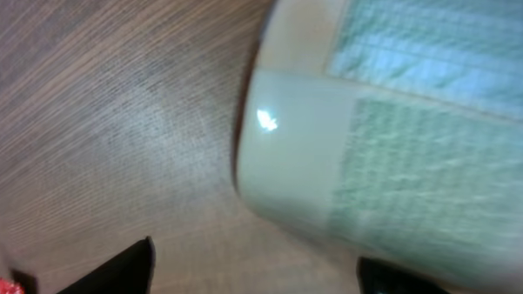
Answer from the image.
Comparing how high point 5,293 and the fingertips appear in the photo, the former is lower.
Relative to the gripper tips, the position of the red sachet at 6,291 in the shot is lower.
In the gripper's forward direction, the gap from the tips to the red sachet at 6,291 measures 63 millimetres.
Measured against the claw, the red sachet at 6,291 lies left.
